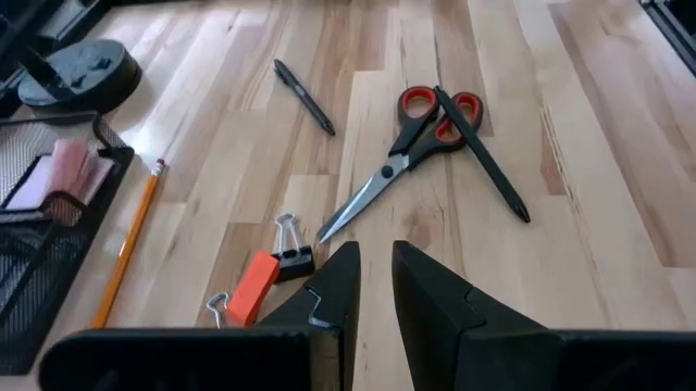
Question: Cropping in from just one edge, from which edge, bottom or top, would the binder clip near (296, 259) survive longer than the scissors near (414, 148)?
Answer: Top.

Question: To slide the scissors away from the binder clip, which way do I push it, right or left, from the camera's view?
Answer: Right.

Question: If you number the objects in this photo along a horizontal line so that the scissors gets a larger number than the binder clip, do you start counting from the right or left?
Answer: Left.

